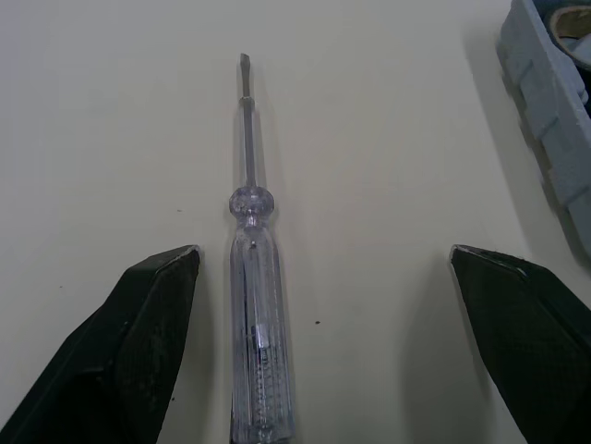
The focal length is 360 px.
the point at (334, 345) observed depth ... 9.5 cm
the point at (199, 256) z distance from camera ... 10.2 cm
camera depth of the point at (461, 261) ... 9.5 cm
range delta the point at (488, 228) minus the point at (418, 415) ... 2.2 cm
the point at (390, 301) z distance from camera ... 10.0 cm
